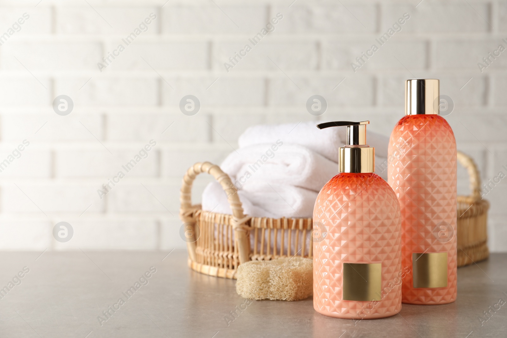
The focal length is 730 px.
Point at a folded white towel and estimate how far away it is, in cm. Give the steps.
Position in the image: (310, 138)
Opposite edges: (243, 132), (388, 143)
Apparent span = sqrt((388 - 243)^2 + (143 - 132)^2) = 145 px
Physical span ≈ 17.4 cm
Depth = focal length * physical span / apparent span = 730 * 17.4 / 145 = 87.6 cm
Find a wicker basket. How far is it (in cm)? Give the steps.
Position in the image: (293, 235)
Opposite edges: (187, 232), (484, 222)
Apparent span = sqrt((484 - 187)^2 + (232 - 222)^2) = 297 px
Physical span ≈ 34.8 cm
Depth = focal length * physical span / apparent span = 730 * 34.8 / 297 = 85.5 cm
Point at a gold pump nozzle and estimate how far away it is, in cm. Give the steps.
Position in the image: (354, 148)
Opposite edges: (343, 121), (365, 172)
Apparent span = sqrt((365 - 343)^2 + (172 - 121)^2) = 56 px
Physical span ≈ 5.2 cm
Depth = focal length * physical span / apparent span = 730 * 5.2 / 56 = 67.8 cm
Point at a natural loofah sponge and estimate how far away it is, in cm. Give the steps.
Position in the image: (275, 279)
Opposite edges: (237, 281), (311, 277)
Apparent span = sqrt((311 - 237)^2 + (281 - 277)^2) = 74 px
Physical span ≈ 7.7 cm
Depth = focal length * physical span / apparent span = 730 * 7.7 / 74 = 76.0 cm
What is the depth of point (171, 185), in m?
1.130
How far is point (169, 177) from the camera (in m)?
1.129
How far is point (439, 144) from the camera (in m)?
0.706
